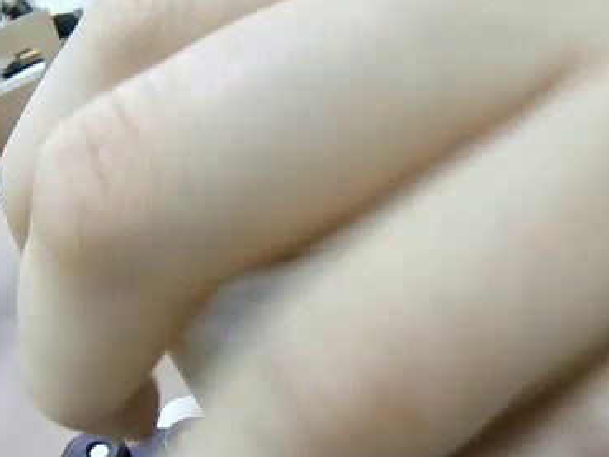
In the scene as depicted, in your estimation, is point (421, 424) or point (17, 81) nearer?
point (421, 424)

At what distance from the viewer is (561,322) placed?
0.165 feet

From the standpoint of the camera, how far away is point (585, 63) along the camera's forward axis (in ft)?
0.165

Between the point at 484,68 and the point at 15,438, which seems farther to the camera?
the point at 15,438

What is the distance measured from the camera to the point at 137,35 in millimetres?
71

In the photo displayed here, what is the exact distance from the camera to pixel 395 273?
2.09 inches

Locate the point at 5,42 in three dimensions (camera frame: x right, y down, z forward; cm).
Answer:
(-24.6, -14.4, 43.0)

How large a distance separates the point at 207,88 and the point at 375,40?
1.7cm

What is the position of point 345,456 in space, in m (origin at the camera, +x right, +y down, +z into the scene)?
(0.004, 0.022, 0.055)

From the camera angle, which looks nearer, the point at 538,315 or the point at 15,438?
the point at 538,315

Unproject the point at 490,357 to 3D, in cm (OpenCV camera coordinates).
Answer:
(1.6, 1.2, 5.1)

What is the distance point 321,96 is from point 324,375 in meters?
0.025

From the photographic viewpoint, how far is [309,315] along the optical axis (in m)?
0.056

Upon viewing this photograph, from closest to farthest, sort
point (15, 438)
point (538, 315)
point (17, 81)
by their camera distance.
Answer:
point (538, 315), point (15, 438), point (17, 81)

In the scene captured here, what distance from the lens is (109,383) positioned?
2.72 inches

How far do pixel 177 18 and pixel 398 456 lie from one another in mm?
56

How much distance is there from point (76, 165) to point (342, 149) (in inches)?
1.04

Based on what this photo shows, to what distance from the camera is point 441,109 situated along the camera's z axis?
0.054m

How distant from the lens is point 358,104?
0.054 metres

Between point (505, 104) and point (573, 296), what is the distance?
0.74 inches

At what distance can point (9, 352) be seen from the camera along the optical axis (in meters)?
0.434

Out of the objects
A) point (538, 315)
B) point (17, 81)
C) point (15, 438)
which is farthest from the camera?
point (17, 81)

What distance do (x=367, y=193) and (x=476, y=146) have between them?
0.037 ft
